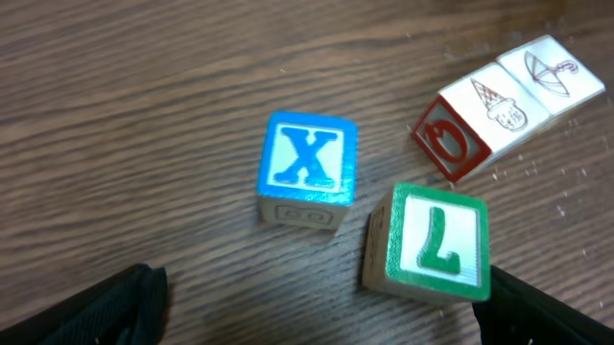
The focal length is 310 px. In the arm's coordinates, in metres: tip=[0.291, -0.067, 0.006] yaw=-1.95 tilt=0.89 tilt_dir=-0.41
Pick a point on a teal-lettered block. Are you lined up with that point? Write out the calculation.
Teal-lettered block: pixel (427, 260)
Going straight down, the gripper lands at: (303, 288)
Offset right in the image ≈ 0.034 m
Offset up in the image ≈ 0.006 m
Image right, in the arm's axes = (cos(yaw), sin(yaw)) = (cos(-1.95), sin(-1.95)) = (-0.370, -0.929)
Image up, in the arm's axes = (-sin(yaw), cos(yaw)) = (0.929, -0.370)
Move = offset right × image right + offset up × image up = 0.034 × (-0.370, -0.929) + 0.006 × (0.929, -0.370) = (-0.007, -0.034) m
New position = tip + move = (0.291, -0.067) + (-0.007, -0.034) = (0.284, -0.101) m
Length of the move = √((-0.007)² + (-0.034)²) = 0.035 m
Lined up (within 0.02 m)? 0.035 ≥ 0.02, so no
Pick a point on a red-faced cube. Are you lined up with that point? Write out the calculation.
Red-faced cube: pixel (483, 116)
Going straight down, the gripper lands at: (303, 288)
Offset right in the image ≈ 0.062 m
Offset up in the image ≈ 0.056 m
Image right, in the arm's axes = (cos(yaw), sin(yaw)) = (cos(-1.95), sin(-1.95)) = (-0.370, -0.929)
Image up, in the arm's axes = (-sin(yaw), cos(yaw)) = (0.929, -0.370)
Move = offset right × image right + offset up × image up = 0.062 × (-0.370, -0.929) + 0.056 × (0.929, -0.370) = (0.029, -0.078) m
New position = tip + move = (0.291, -0.067) + (0.029, -0.078) = (0.320, -0.145) m
Length of the move = √(0.029² + (-0.078)²) = 0.083 m
Lined up (within 0.02 m)? 0.083 ≥ 0.02, so no
